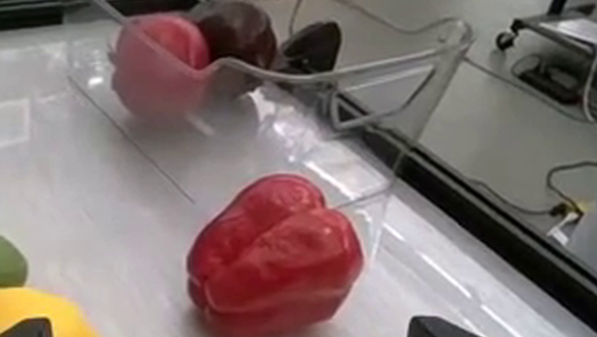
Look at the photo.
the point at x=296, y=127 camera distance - 48.6 centimetres.
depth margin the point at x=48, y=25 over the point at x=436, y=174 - 11.9 centimetres.
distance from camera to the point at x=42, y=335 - 9.1 centimetres.
